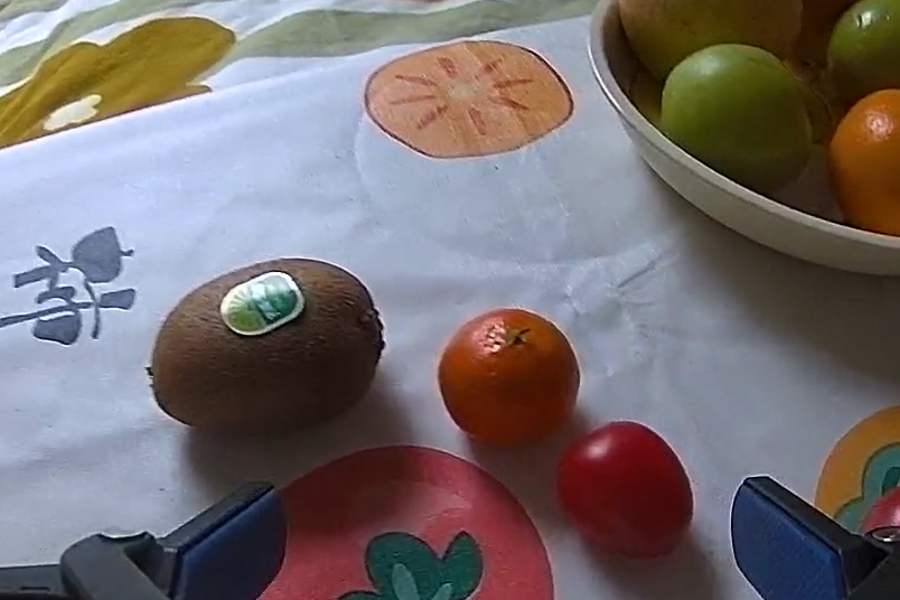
**How much is the width of the loose mandarin at x=509, y=374? No need to be exact.**
4 cm

**How far away does the loose mandarin at x=509, y=374 sit from the point where this was shot? No need to be exact.**
21 cm

